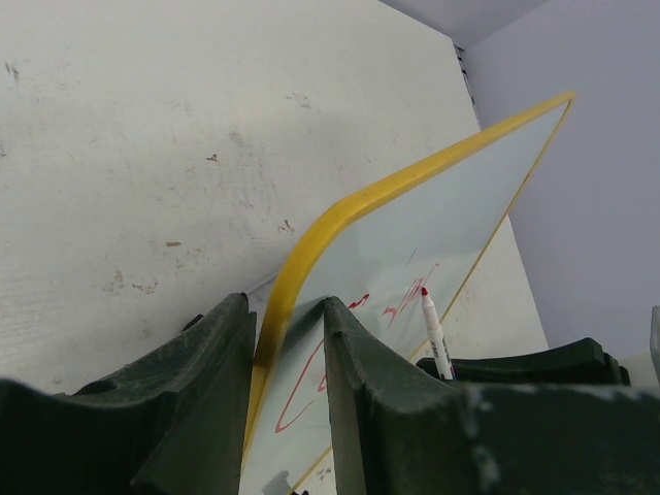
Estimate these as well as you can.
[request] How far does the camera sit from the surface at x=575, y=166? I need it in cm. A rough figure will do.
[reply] About 87 cm
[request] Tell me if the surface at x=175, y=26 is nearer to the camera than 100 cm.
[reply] Yes
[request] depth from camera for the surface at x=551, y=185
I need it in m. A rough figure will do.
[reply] About 0.90 m
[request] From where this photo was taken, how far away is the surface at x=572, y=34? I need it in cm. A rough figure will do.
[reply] About 86 cm
